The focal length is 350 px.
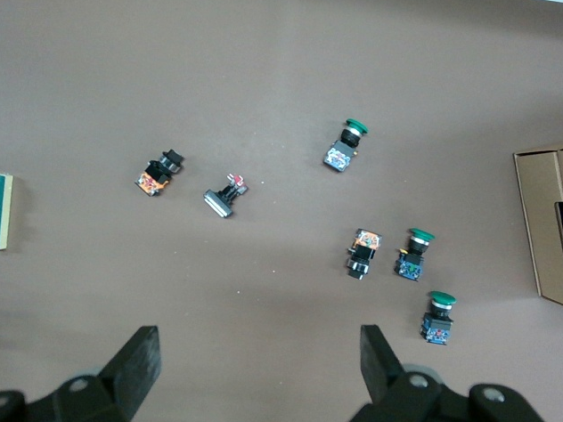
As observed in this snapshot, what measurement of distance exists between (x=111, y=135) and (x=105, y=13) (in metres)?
0.19

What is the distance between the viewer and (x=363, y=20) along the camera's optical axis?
54.0 cm

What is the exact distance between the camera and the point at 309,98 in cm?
54.7

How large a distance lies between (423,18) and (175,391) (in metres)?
0.73

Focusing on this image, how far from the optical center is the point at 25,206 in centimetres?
55.4

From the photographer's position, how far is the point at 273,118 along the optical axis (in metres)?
0.55

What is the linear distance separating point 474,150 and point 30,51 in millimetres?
724

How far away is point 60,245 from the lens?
1.832 ft

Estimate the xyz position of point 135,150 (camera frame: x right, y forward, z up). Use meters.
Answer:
(-0.233, 0.551, 0.096)

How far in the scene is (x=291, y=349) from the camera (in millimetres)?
568

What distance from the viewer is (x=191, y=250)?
55.9cm

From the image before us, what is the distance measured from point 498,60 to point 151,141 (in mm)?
567

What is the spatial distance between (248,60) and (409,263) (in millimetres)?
408

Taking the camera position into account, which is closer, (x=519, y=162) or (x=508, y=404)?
(x=508, y=404)

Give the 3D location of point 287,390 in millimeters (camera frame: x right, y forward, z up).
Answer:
(10, 572, -300)

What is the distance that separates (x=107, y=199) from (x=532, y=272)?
70.5 centimetres

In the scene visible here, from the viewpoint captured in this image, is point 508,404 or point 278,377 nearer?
point 508,404

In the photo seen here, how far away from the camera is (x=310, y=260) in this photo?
1.836ft

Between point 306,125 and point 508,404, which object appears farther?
point 306,125

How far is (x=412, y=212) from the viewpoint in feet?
1.82

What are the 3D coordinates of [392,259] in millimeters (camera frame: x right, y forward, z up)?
(181, 559, -79)
